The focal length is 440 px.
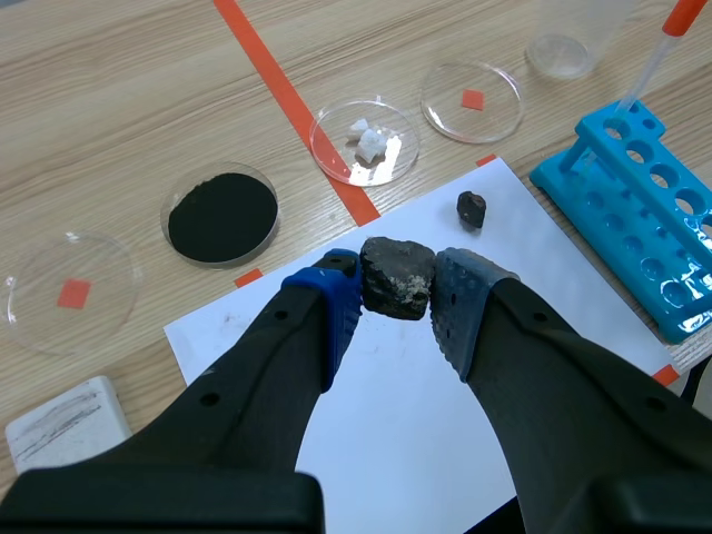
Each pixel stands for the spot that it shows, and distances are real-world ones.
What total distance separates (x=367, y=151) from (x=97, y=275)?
227 millimetres

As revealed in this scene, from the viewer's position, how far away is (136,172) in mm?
359

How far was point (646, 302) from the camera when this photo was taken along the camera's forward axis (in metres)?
0.31

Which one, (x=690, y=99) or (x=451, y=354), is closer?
(x=451, y=354)

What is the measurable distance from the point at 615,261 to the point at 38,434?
405 millimetres

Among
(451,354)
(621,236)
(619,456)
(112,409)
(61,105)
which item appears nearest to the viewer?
(619,456)

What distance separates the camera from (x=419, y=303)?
5.59 inches

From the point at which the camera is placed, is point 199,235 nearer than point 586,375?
No

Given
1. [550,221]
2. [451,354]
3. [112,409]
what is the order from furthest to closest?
1. [550,221]
2. [112,409]
3. [451,354]

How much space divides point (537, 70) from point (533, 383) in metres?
0.41

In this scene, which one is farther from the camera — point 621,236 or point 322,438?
point 621,236

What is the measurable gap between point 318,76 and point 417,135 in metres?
0.11

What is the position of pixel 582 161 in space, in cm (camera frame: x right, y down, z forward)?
(17.8, -9.1, 34.8)

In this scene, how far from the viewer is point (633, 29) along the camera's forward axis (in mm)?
440

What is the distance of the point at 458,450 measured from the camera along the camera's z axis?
27.9 centimetres

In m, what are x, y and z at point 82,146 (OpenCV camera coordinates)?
(-0.236, -0.110, 0.369)

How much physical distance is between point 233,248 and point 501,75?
0.30 m

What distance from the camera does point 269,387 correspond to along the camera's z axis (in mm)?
85

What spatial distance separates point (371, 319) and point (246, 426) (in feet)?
0.78

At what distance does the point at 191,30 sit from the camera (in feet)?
1.40

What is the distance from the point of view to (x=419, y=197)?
13.91 inches

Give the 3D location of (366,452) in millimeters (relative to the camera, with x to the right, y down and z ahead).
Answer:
(4, 113, 277)

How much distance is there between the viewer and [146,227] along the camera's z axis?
33.8cm
